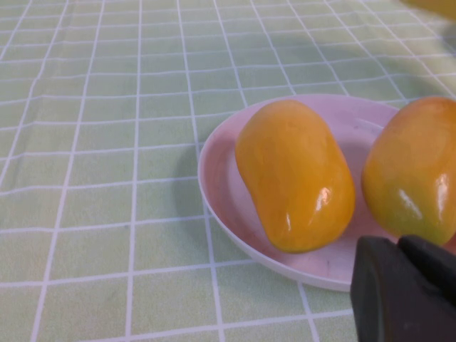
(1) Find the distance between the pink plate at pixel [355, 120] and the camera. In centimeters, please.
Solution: That's 35.7 cm.
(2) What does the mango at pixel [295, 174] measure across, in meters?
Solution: Approximately 0.059 m.
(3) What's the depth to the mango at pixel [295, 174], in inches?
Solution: 9.2 in, roughly.
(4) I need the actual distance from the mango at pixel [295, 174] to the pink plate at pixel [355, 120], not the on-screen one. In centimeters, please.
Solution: It comes to 14.8 cm.
